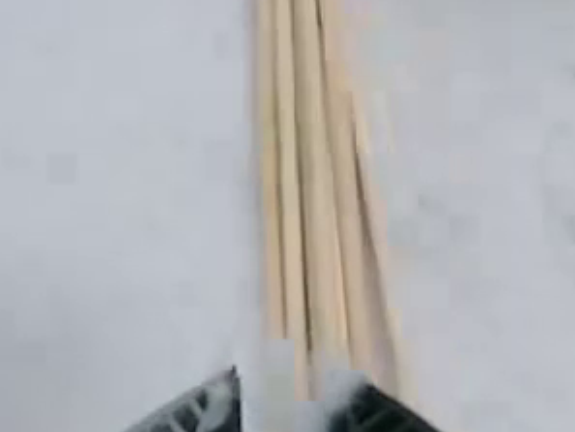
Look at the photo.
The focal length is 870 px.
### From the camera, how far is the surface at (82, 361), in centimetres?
About 27.3 centimetres.

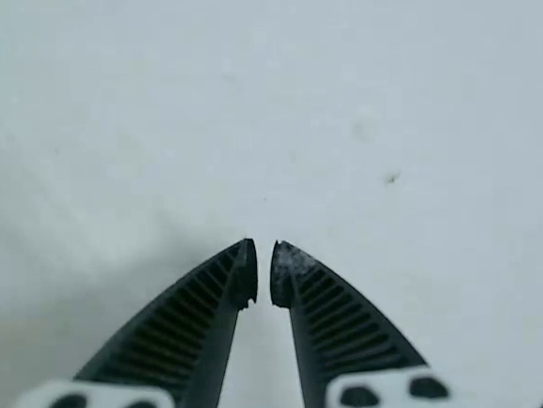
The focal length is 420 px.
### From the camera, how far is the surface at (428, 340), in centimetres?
About 17.8 centimetres.

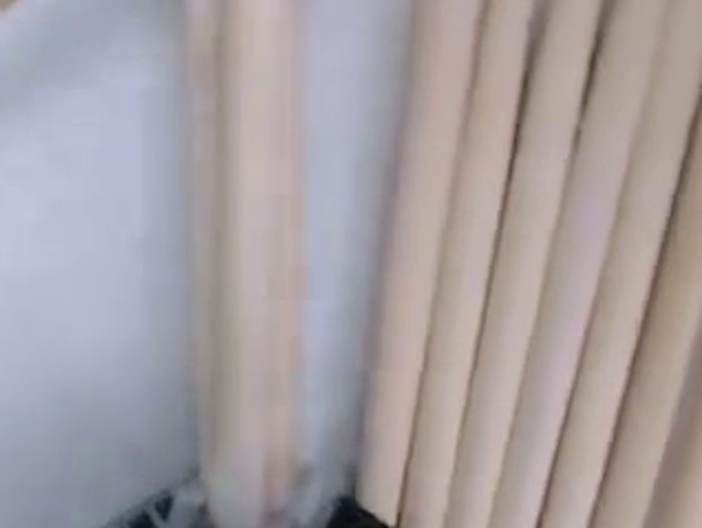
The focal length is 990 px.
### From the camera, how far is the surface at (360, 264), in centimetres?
About 11.1 centimetres.

